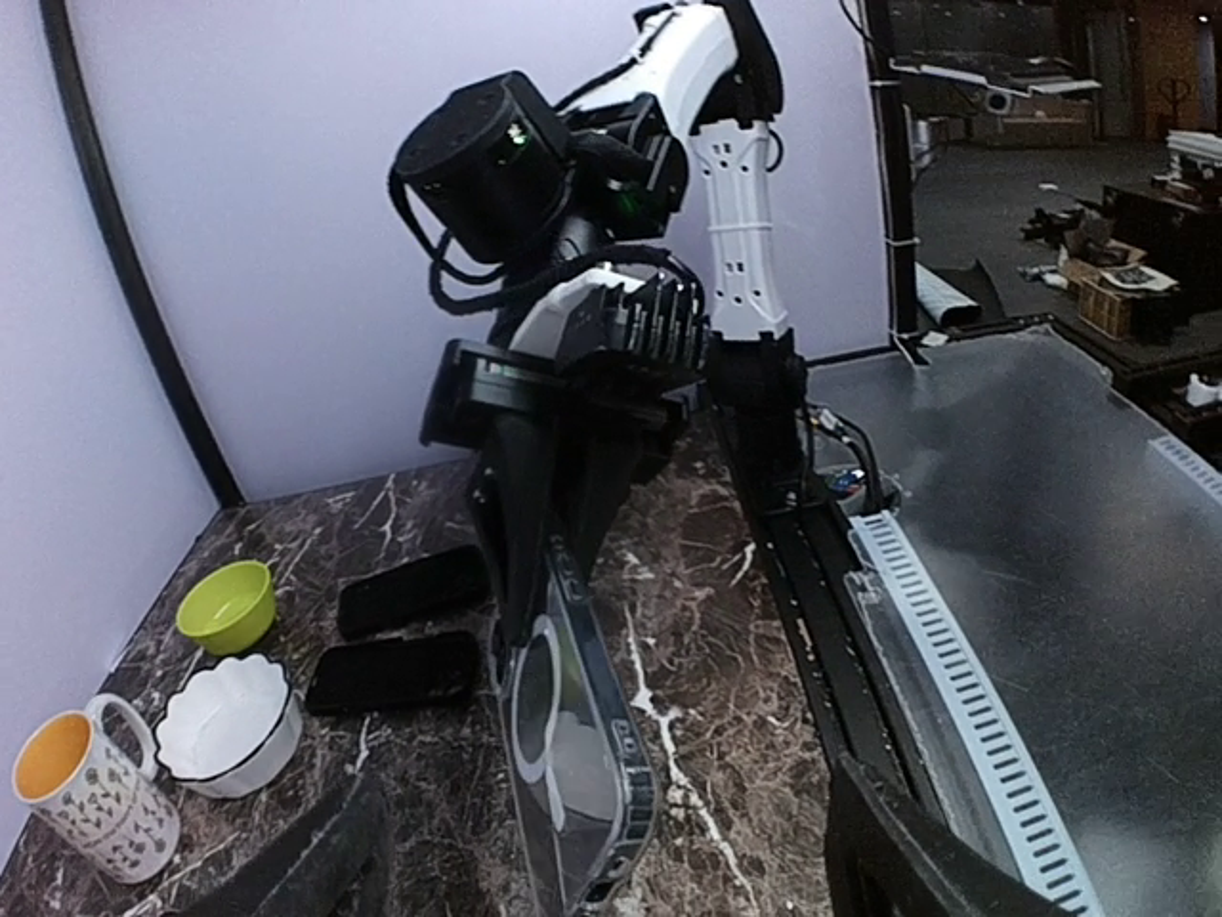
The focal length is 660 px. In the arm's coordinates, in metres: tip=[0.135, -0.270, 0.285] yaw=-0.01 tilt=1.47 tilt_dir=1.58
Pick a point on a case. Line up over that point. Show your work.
Case: pixel (571, 757)
Going straight down, the gripper lands: below the picture
Gap right in the picture ≈ -0.020 m
Gap up in the picture ≈ 0.048 m
Picture right, in the arm's axes = (cos(yaw), sin(yaw)) = (cos(-0.01), sin(-0.01)) = (1.000, -0.010)
Picture up, in the arm's axes = (-sin(yaw), cos(yaw)) = (0.010, 1.000)
Move = gap right × picture right + gap up × picture up = -0.020 × (1.000, -0.010) + 0.048 × (0.010, 1.000) = (-0.020, 0.048) m
New position = tip + move = (0.135, -0.270) + (-0.020, 0.048) = (0.115, -0.222) m
Distance to move = √((-0.020)² + 0.048²) = 0.052 m
Lined up before moving (within 0.02 m)? 0.052 ≥ 0.02, so no
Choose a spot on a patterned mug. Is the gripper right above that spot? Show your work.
Patterned mug: pixel (88, 782)
Going straight down, the gripper lands: below the picture
Gap right in the picture ≈ -0.389 m
Gap up in the picture ≈ 0.107 m
Picture right, in the arm's axes = (cos(yaw), sin(yaw)) = (cos(-0.01), sin(-0.01)) = (1.000, -0.010)
Picture up, in the arm's axes = (-sin(yaw), cos(yaw)) = (0.010, 1.000)
Move = gap right × picture right + gap up × picture up = -0.389 × (1.000, -0.010) + 0.107 × (0.010, 1.000) = (-0.388, 0.111) m
New position = tip + move = (0.135, -0.270) + (-0.388, 0.111) = (-0.253, -0.159) m
Distance to move = √((-0.388)² + 0.111²) = 0.404 m
Lined up (within 0.02 m)? 0.404 ≥ 0.02, so no
